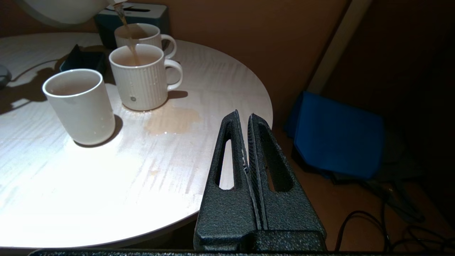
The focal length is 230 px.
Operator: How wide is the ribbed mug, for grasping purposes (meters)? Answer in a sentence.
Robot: A gripper closing on the ribbed mug needs an opening of about 0.118 meters.
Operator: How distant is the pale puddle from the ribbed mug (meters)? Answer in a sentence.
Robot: In the real scene, the ribbed mug and the pale puddle are separated by 0.086 meters, point to point.
